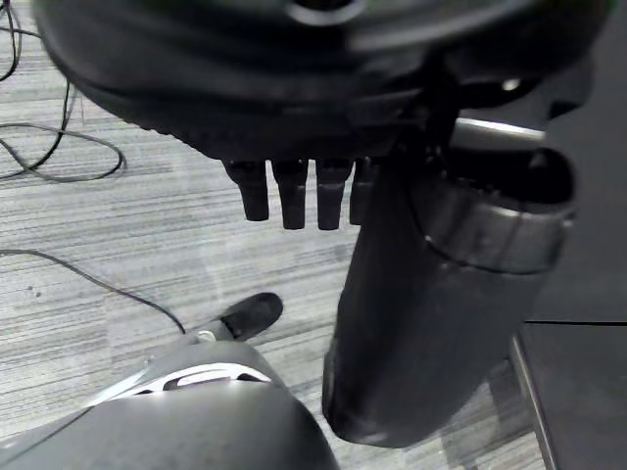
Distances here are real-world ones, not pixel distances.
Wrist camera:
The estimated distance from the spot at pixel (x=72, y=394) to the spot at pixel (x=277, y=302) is 37cm.
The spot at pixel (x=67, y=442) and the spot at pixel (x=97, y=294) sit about 53cm from each other.
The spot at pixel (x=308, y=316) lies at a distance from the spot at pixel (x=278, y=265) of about 12cm.
